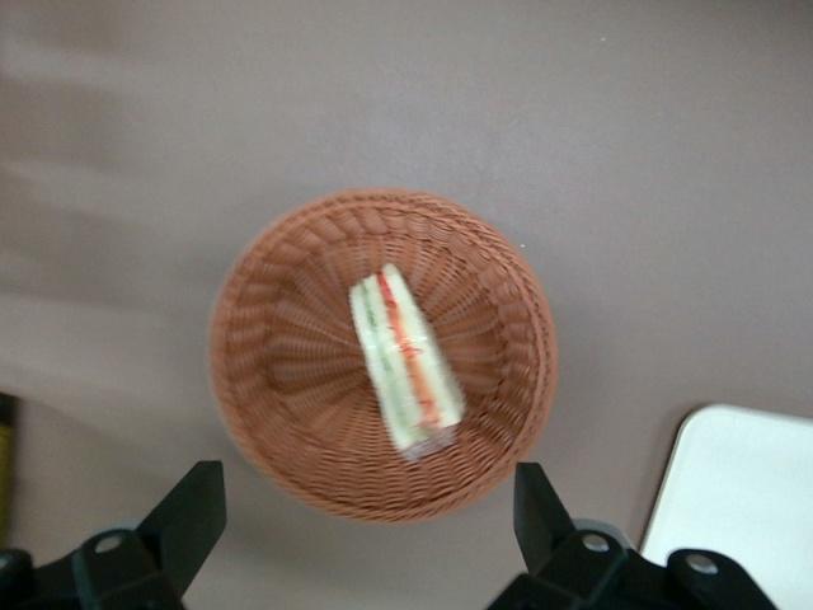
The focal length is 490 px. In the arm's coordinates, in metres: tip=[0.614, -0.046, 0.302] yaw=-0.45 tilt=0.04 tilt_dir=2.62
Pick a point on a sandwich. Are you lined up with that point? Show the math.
Sandwich: pixel (407, 362)
Spot straight below the gripper: (402, 333)
Gap right in the image ≈ 0.003 m
Gap up in the image ≈ -0.020 m
Image right, in the arm's axes = (cos(yaw), sin(yaw)) = (cos(-0.45), sin(-0.45)) = (0.900, -0.435)
Image up, in the arm's axes = (-sin(yaw), cos(yaw)) = (0.435, 0.900)
Move = gap right × image right + gap up × image up = 0.003 × (0.900, -0.435) + (-0.020) × (0.435, 0.900) = (-0.006, -0.019) m
Target = tip + move = (0.614, -0.046) + (-0.006, -0.019) = (0.608, -0.065) m
Distance to move = √((-0.006)² + (-0.019)²) = 0.01992 m
Lined up (within 0.02 m)? 0.01992 < 0.02, so yes
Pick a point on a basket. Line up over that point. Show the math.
Basket: pixel (273, 383)
Spot straight below the gripper: (402, 333)
Gap right in the image ≈ -0.127 m
Gap up in the image ≈ -0.062 m
Image right, in the arm's axes = (cos(yaw), sin(yaw)) = (cos(-0.45), sin(-0.45)) = (0.900, -0.435)
Image up, in the arm's axes = (-sin(yaw), cos(yaw)) = (0.435, 0.900)
Move = gap right × image right + gap up × image up = -0.127 × (0.900, -0.435) + (-0.062) × (0.435, 0.900) = (-0.141, -0.001) m
Target = tip + move = (0.614, -0.046) + (-0.141, -0.001) = (0.473, -0.047) m
Distance to move = √((-0.141)² + (-0.001)²) = 0.141 m
Lined up before the move (within 0.02 m)? 0.141 ≥ 0.02, so no
